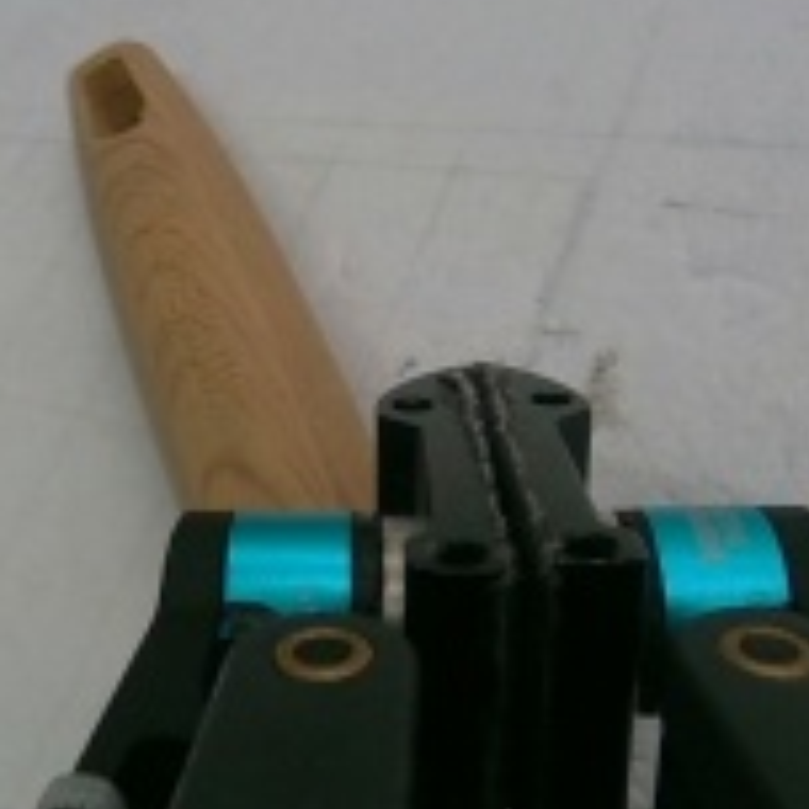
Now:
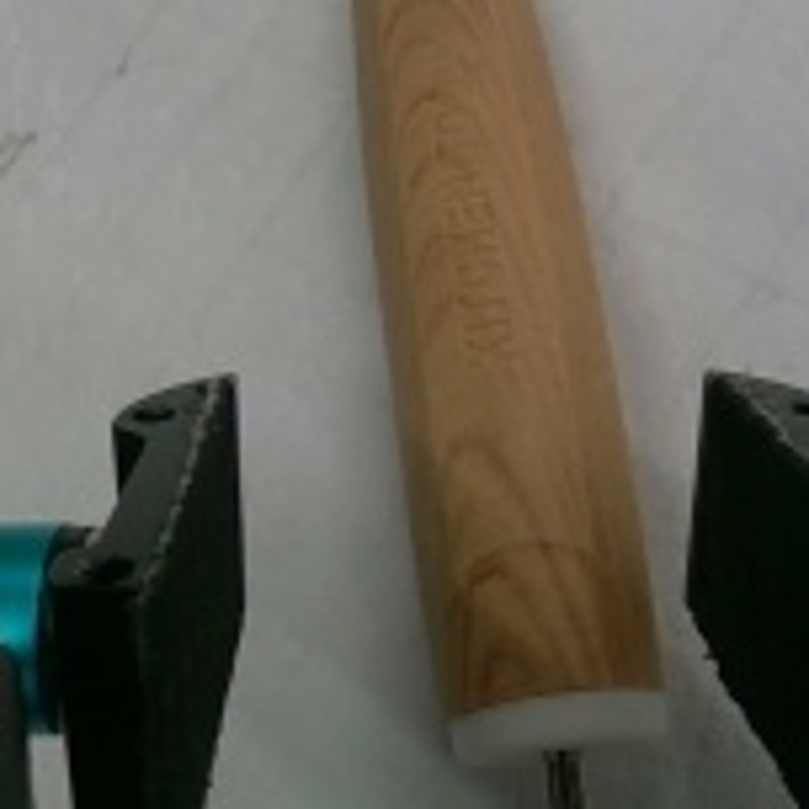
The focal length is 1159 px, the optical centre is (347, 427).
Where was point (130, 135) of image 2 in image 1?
out of view
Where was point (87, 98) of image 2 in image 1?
out of view
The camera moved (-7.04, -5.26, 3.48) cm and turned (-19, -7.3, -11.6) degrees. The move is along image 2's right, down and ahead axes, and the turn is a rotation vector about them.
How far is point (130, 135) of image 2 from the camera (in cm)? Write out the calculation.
In image 1: out of view, so can't triangulate
Depth ≈ 16.6 cm
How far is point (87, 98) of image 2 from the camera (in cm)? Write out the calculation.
In image 1: out of view, so can't triangulate
Depth ≈ 17.1 cm
